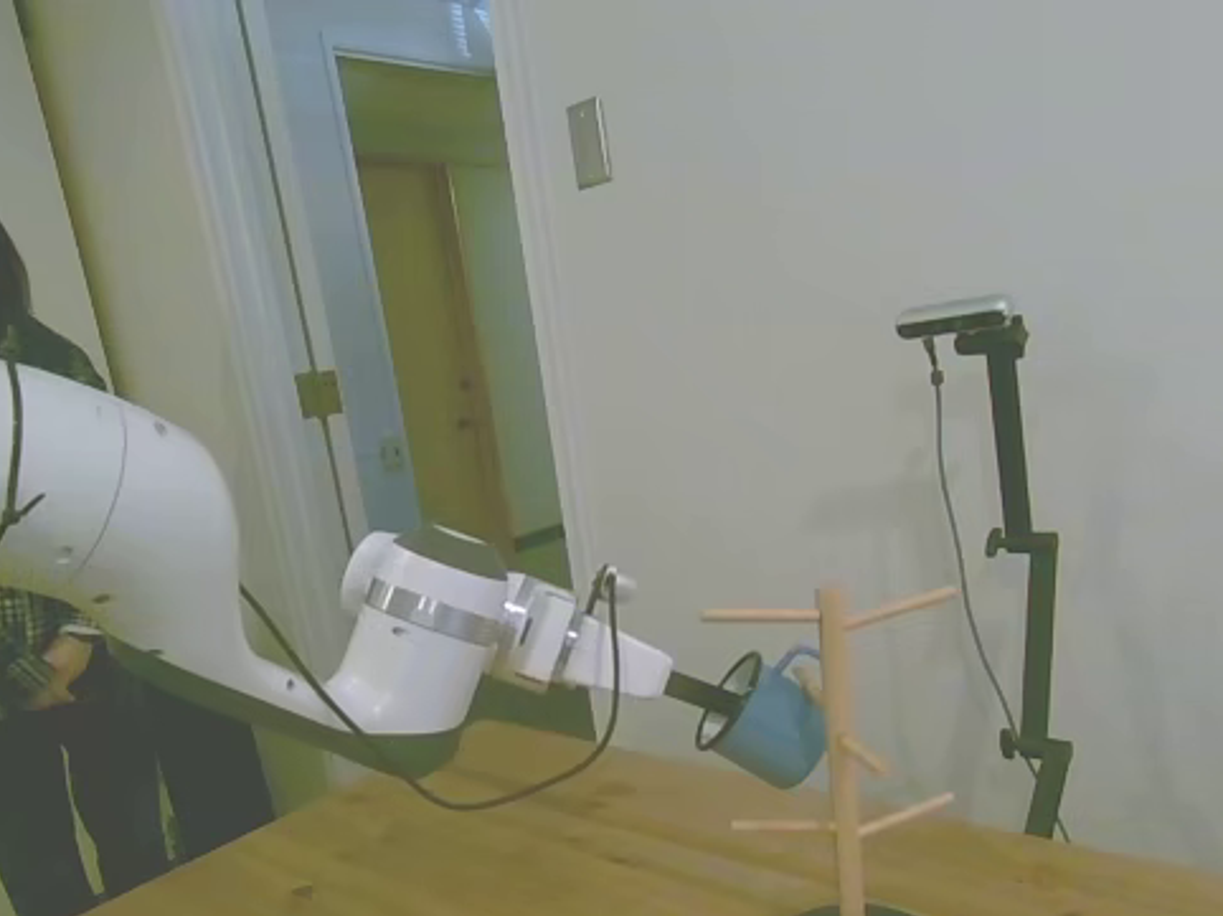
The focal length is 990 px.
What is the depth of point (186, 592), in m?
0.534
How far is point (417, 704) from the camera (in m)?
0.676
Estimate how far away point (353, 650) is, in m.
0.690
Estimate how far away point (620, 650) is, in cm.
72.1
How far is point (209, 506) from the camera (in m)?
0.531
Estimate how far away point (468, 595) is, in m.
0.681
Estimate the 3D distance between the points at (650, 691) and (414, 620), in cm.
17.6
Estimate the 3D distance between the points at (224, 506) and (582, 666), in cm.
27.6
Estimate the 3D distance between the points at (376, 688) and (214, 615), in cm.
14.2
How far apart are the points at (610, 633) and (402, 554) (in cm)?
15.7
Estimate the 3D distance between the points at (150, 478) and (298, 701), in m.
0.175
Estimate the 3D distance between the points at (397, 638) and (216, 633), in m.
0.135
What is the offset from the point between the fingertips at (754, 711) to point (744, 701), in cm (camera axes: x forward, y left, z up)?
-1.0, 1.0, 0.9
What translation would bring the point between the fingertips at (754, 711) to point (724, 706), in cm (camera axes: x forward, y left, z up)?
-1.4, 2.7, 0.6
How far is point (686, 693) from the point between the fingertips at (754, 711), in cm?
6.5
